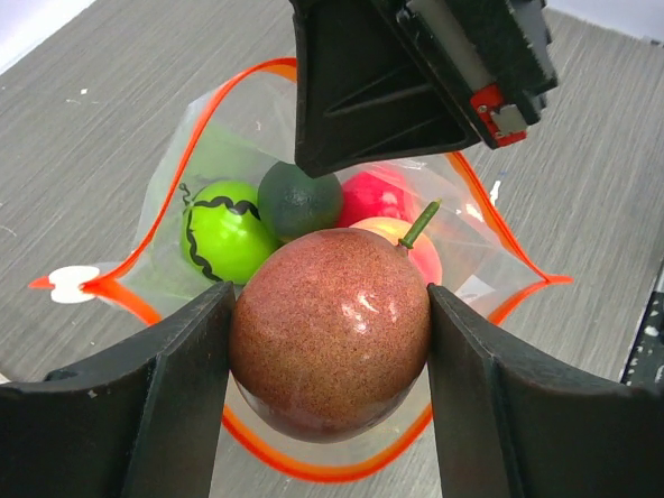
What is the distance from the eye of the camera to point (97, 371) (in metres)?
0.076

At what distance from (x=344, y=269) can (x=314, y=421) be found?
0.136ft

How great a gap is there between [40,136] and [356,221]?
14.80 inches

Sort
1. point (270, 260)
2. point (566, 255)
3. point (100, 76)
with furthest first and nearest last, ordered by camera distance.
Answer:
1. point (100, 76)
2. point (566, 255)
3. point (270, 260)

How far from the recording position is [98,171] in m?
0.440

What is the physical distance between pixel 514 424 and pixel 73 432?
0.065 m

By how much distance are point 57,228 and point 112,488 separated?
41.4 cm

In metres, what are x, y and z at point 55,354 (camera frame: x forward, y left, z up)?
(0.361, 0.229, -0.088)

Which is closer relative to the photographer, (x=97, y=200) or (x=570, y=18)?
(x=97, y=200)

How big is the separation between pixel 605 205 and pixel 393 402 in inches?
14.86

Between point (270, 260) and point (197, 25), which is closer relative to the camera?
point (270, 260)

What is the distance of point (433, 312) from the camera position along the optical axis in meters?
0.128

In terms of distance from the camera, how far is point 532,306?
14.41 inches

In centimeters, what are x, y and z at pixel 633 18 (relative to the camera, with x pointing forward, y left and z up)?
(50.2, -35.0, 26.8)

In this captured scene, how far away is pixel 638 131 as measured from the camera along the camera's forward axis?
0.440 metres

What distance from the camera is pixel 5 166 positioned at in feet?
1.466

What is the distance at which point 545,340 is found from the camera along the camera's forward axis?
35.3cm

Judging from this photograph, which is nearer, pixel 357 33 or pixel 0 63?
pixel 357 33

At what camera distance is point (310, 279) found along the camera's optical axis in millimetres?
122

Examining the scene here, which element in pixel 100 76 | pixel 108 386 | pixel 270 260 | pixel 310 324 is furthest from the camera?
pixel 100 76

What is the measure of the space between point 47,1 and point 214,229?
0.457 m

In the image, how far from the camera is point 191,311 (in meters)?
0.115

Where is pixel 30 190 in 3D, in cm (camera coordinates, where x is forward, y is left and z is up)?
(43.4, 30.0, 5.9)
